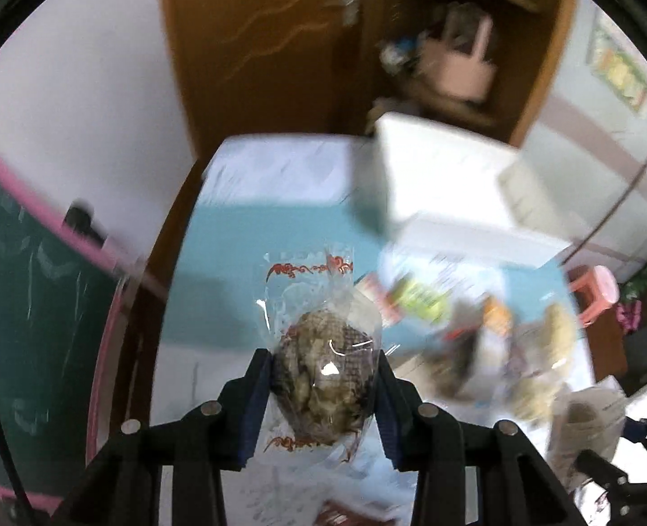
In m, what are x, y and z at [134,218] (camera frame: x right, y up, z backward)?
(-0.730, 0.192, -0.884)

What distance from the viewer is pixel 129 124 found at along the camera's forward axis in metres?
0.739

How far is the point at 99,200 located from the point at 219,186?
60.3 cm

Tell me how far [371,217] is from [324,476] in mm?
341

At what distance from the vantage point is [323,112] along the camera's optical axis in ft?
3.950

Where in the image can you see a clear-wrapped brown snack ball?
(319, 378)

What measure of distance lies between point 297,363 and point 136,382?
106.4cm

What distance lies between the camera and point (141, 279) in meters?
0.497

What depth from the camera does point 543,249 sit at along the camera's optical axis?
0.327m

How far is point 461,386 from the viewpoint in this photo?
236 mm

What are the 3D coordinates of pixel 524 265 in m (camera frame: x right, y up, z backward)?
(0.336, 0.005, -0.375)

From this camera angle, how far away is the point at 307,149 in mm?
495

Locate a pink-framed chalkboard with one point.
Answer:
(25, 297)

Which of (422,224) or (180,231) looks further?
(180,231)

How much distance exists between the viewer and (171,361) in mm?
269

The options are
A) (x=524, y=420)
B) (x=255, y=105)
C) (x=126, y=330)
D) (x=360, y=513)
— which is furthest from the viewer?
(x=255, y=105)

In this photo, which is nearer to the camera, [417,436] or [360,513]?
[417,436]

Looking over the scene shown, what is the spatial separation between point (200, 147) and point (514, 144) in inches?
57.26

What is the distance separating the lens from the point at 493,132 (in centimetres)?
64.6
